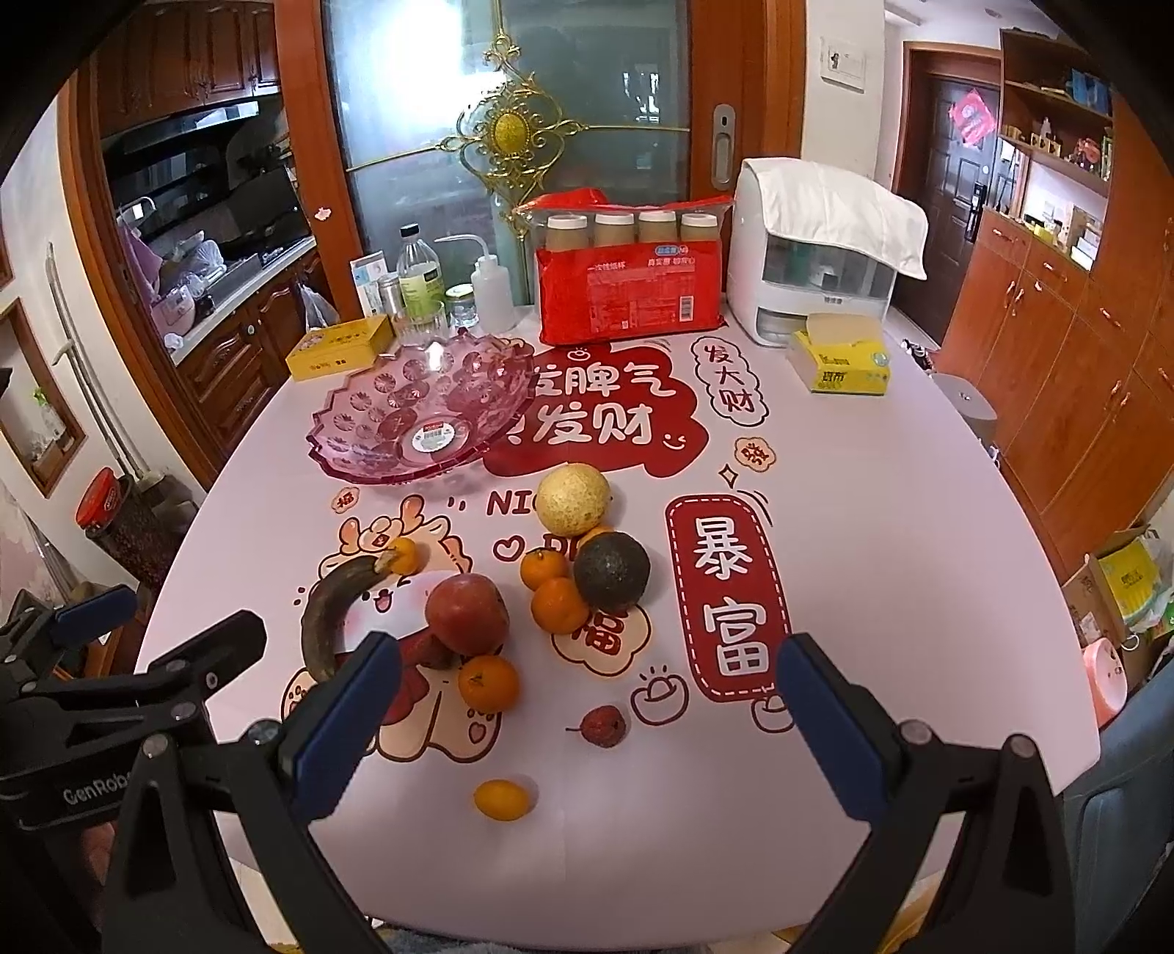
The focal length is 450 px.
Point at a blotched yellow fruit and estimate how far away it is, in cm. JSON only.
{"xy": [499, 800], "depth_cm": 24.5}
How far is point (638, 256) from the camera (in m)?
0.552
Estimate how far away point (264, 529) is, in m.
0.435
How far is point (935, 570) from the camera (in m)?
0.364
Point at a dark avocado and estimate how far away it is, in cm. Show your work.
Location: (609, 568)
Edges: (584, 544), (639, 599)
Size in pixels = sqrt((639 - 584)**2 + (599 - 544)**2) = 78 px
Physical size ~ 5.5 cm
Distance = focal length * physical size / size in pixels = 450 * 5.5 / 78 = 31.7 cm
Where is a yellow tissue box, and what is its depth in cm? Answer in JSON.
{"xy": [841, 356], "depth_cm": 52.6}
